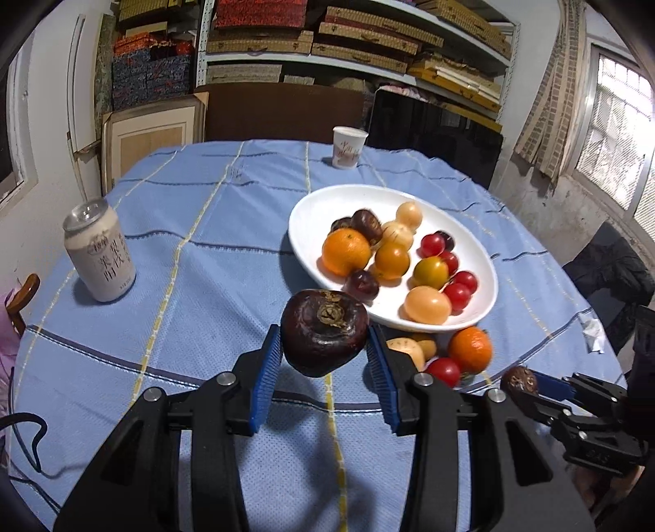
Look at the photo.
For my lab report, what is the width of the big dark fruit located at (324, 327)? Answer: 39 millimeters
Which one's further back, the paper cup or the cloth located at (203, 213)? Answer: the paper cup
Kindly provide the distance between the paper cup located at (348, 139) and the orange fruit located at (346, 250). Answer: 329 millimeters
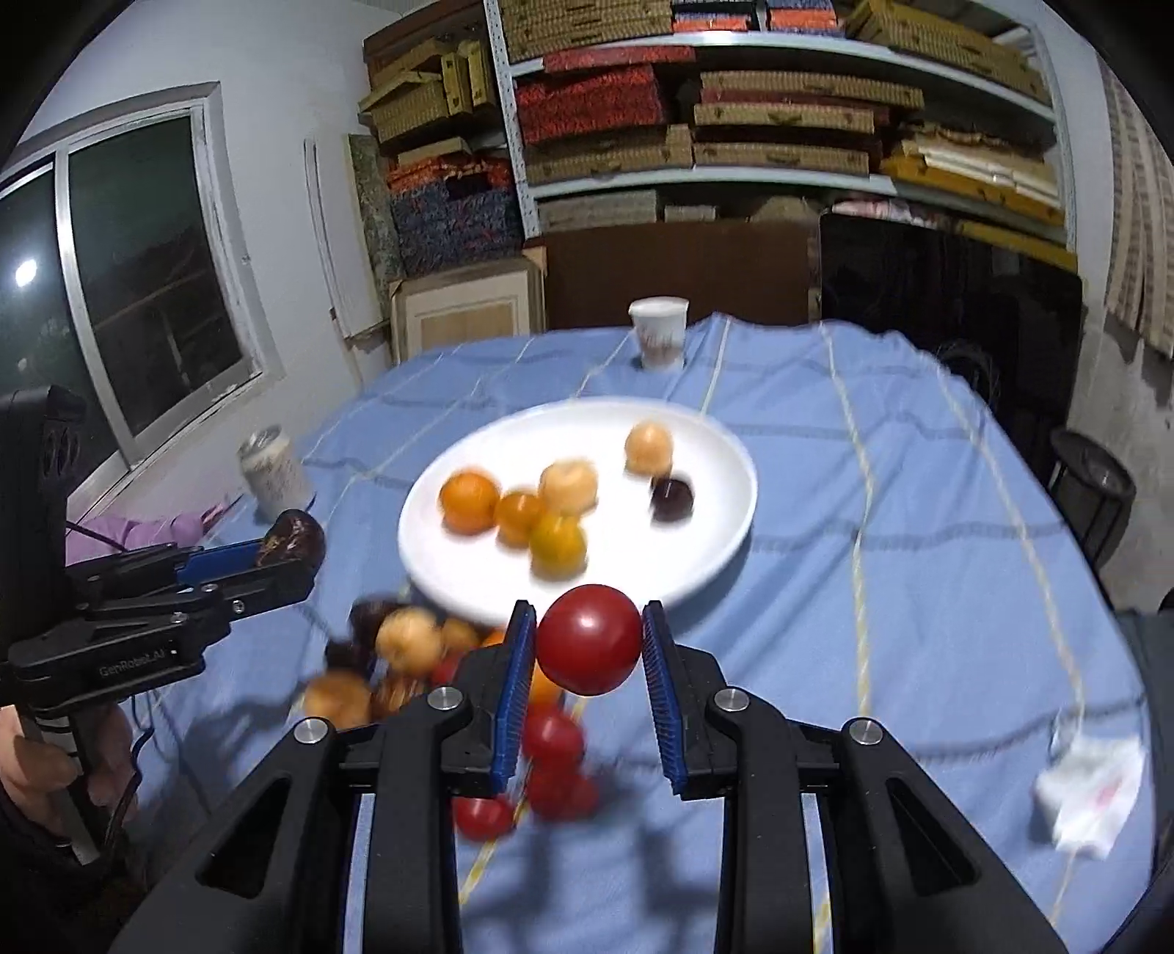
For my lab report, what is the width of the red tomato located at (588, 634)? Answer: 27 millimeters
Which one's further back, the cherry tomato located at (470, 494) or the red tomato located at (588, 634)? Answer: the cherry tomato
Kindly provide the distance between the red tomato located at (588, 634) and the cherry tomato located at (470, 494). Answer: 219 millimeters
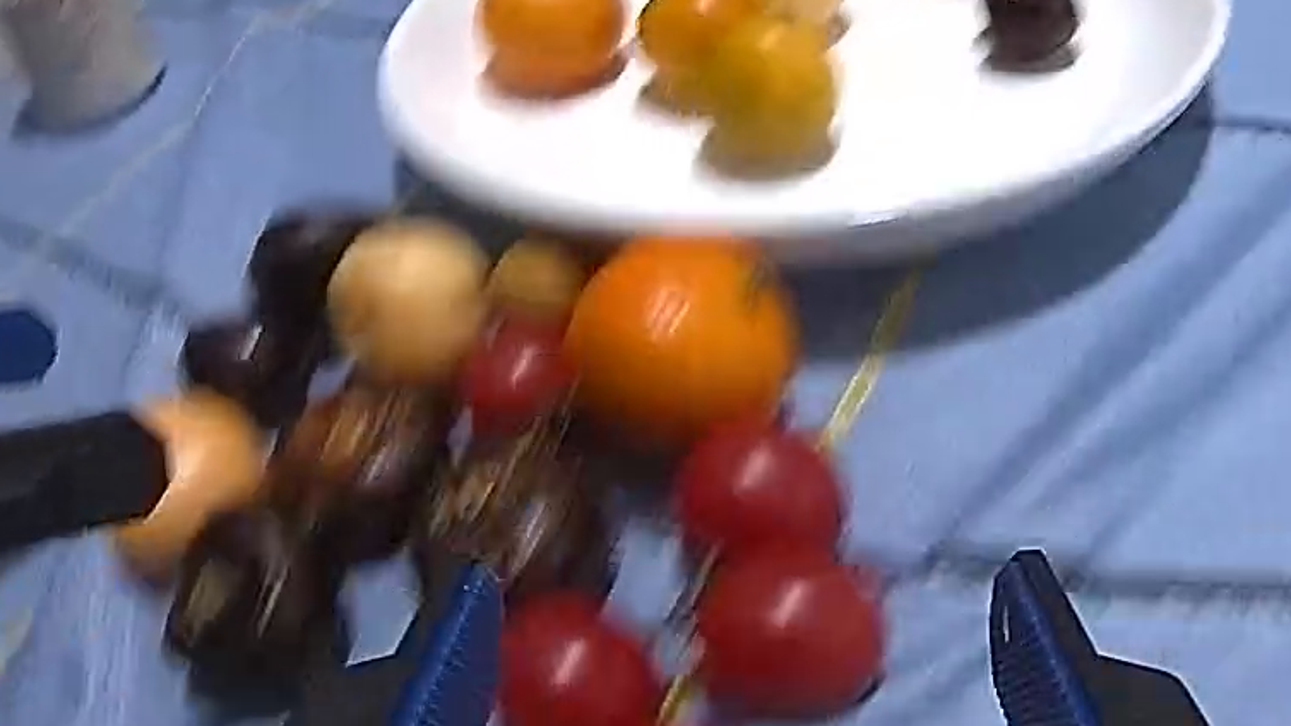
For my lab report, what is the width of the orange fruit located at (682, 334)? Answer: 45 millimeters
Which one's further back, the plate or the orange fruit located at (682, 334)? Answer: the plate
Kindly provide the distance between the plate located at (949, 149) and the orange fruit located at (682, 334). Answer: 114 millimeters
